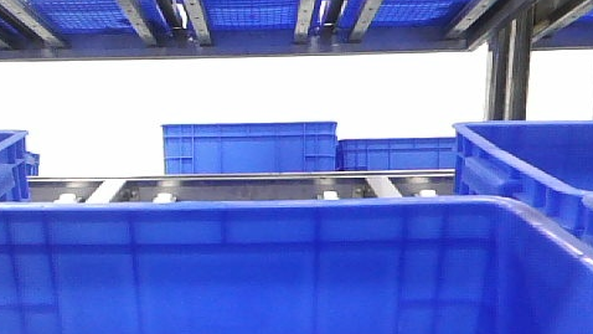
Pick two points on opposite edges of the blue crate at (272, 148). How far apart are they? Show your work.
True size ≈ 42.6 cm
Edge pixels: (164, 149), (335, 146)
Size in the image = √((335 - 164)² + (149 - 146)²) = 171 px
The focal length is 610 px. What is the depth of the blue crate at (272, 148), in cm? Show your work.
Depth = focal length · true size / size in the image = 610 · 42.6 / 171 = 152.0 cm
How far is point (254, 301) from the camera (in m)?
0.477
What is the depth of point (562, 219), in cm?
48.5
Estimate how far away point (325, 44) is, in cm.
208.5
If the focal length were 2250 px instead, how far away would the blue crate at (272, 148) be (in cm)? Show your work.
Depth = focal length · true size / size in the image = 2250 · 42.6 / 171 = 560.5 cm
